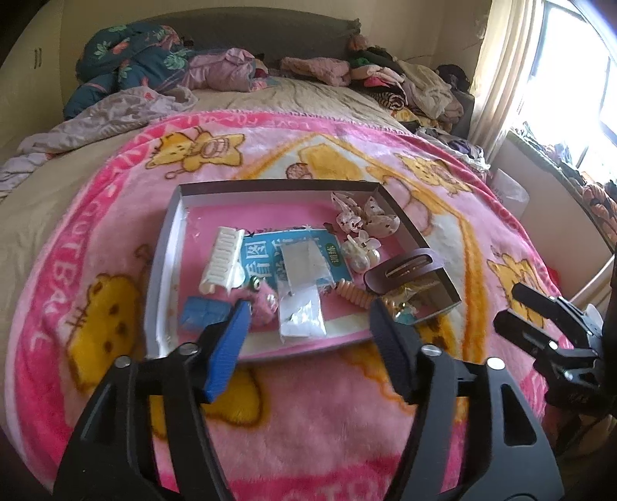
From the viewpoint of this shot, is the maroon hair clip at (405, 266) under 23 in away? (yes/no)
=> yes
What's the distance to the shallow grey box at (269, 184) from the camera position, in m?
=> About 0.316 m.
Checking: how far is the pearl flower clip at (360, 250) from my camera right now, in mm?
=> It's roughly 258 mm from the lens.
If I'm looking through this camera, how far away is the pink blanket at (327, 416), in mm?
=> It's about 163 mm away.
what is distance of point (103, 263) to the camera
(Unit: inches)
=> Roughly 8.3 in from the viewpoint.
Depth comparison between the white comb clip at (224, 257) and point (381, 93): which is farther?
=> Looks like point (381, 93).
